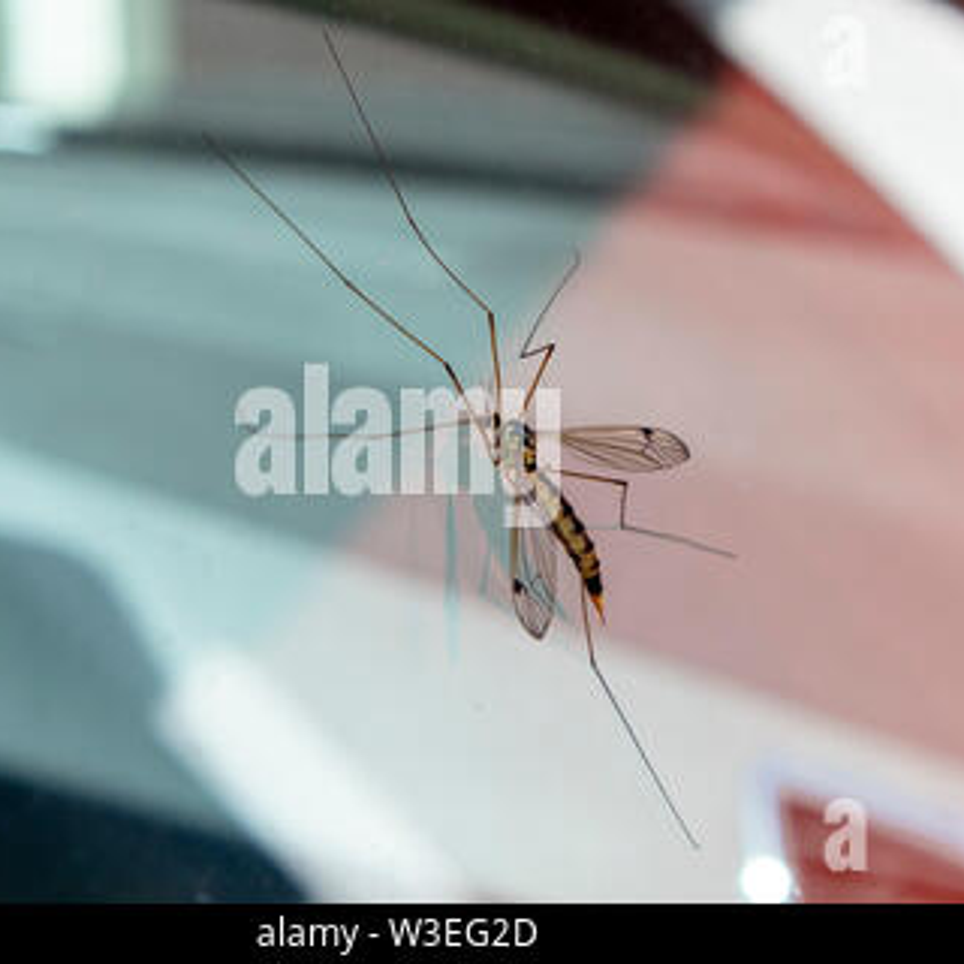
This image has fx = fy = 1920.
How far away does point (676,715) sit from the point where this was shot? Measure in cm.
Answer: 15.0 cm
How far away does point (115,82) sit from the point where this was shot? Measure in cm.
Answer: 16.5 cm
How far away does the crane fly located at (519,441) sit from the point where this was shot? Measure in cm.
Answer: 14.8 cm
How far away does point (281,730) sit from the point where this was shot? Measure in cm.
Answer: 15.3 cm
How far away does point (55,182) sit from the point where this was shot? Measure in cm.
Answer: 16.5 cm
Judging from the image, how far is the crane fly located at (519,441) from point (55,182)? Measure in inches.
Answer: 1.9 in
